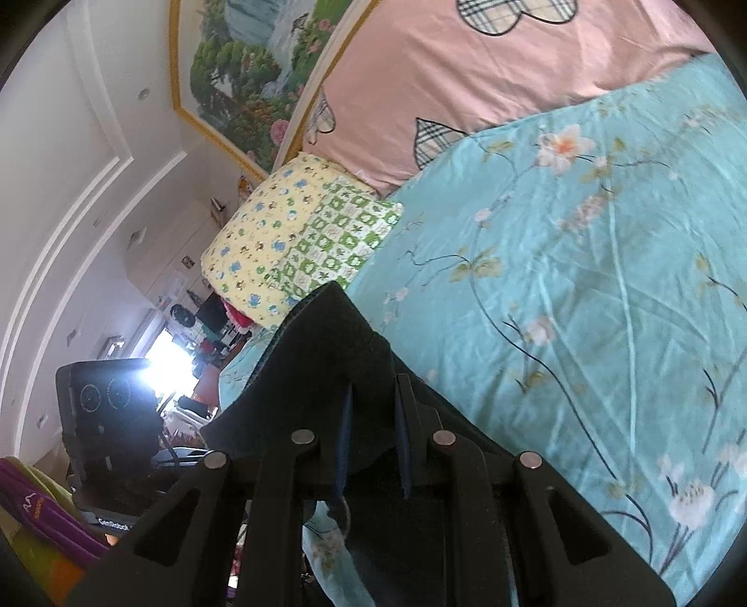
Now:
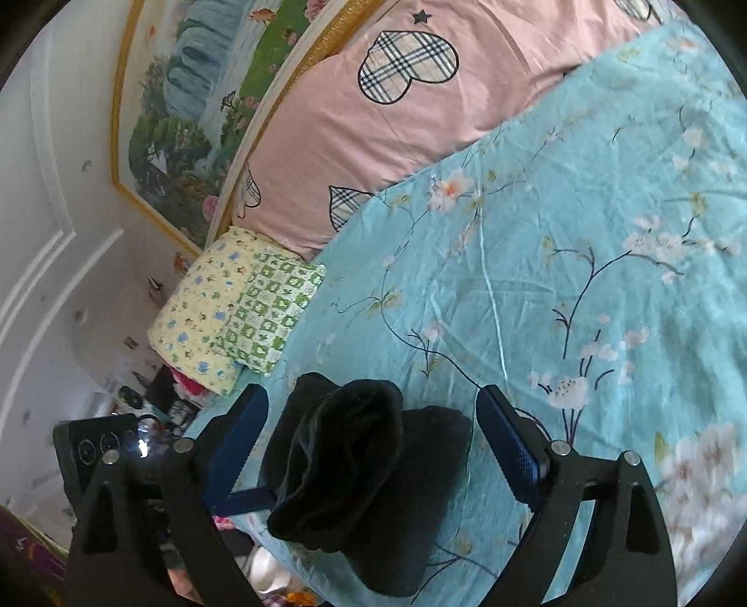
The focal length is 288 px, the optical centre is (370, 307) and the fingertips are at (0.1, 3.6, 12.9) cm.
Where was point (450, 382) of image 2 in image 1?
[557, 420]
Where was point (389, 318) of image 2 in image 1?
[480, 290]
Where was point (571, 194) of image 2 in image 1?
[727, 207]
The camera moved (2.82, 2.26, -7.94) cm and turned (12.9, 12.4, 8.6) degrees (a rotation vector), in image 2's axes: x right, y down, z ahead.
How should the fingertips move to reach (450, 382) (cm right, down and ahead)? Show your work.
Same point in image 1: (557, 420)
Lens distortion: too large to triangulate
Estimated depth ≈ 21.9 cm
Right of the camera ≈ 6.4 cm
Down from the camera ≈ 6.1 cm
Offset = (right, down, depth) - fingertips = (6.4, 6.1, 21.9) - (0.1, 3.6, 12.9) = (6.3, 2.5, 9.0) cm
Is that point where the fingertips would close? no
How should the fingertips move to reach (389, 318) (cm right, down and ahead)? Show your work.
Same point in image 1: (480, 290)
Lens distortion: too large to triangulate
Estimated depth ≈ 38.9 cm
Right of the camera = (x - centre x) × depth / focal length = (389 - 370) × 38.9 / 288 = 2.6 cm
Down from the camera = (y - centre y) × depth / focal length = (318 - 307) × 38.9 / 288 = 1.5 cm
Offset = (right, down, depth) - fingertips = (2.6, 1.5, 38.9) - (0.1, 3.6, 12.9) = (2.5, -2.1, 26.0) cm
Is that point where the fingertips would close? no
